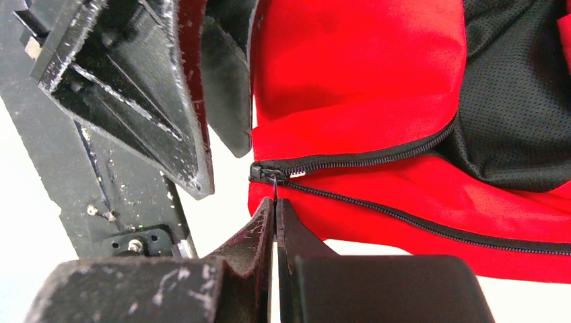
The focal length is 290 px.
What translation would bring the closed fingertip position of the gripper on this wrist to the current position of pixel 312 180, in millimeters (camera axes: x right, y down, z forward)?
(19, -11, 10)

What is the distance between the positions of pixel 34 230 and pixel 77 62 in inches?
10.75

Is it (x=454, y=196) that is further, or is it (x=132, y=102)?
(x=454, y=196)

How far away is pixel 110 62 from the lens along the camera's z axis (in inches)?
4.59

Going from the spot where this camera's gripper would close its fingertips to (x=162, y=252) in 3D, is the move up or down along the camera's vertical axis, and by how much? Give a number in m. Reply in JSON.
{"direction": "down", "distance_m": 0.069}

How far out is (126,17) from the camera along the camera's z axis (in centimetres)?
10.3

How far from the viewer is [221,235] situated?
0.979 ft

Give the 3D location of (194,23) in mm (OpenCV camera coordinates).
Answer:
(-32, -49, 101)

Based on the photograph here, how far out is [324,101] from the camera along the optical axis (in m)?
0.191

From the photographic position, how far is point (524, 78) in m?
0.199

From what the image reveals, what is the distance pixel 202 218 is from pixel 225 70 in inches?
6.89

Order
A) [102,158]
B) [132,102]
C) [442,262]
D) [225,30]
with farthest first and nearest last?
[102,158] > [225,30] > [132,102] > [442,262]

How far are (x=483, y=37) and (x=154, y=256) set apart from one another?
345 mm

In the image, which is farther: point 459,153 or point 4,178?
point 4,178

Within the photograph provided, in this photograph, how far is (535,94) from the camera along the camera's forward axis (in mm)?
197

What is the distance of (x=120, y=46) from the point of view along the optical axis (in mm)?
113

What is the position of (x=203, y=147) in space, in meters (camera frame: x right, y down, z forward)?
(-0.036, -0.007, 0.129)

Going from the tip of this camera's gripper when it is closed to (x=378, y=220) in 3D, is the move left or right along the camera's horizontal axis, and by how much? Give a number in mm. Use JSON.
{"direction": "right", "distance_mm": 53}

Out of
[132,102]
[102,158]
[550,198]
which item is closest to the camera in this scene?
[132,102]

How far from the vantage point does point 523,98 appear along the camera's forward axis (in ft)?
0.651

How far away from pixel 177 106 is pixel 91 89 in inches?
1.63

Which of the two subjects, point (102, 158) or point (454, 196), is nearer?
point (454, 196)

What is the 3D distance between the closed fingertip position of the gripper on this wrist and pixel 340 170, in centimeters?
4.2

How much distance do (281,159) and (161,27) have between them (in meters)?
0.080

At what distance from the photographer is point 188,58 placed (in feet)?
0.343

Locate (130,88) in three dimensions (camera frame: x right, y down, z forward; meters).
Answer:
(-0.064, -0.031, 0.119)

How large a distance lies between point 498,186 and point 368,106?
9.9 cm
